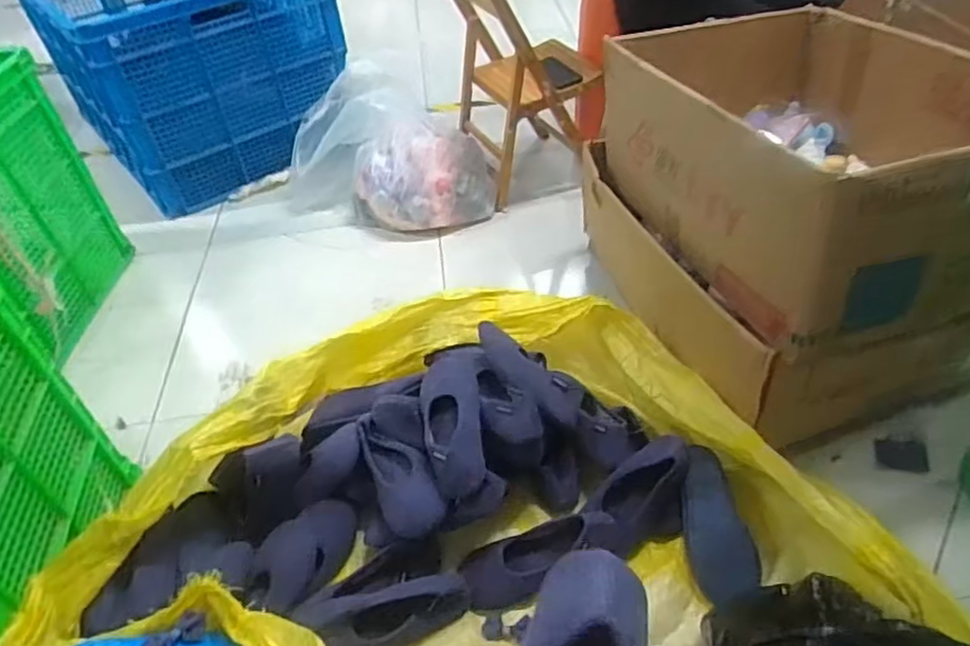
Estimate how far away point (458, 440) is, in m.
1.085
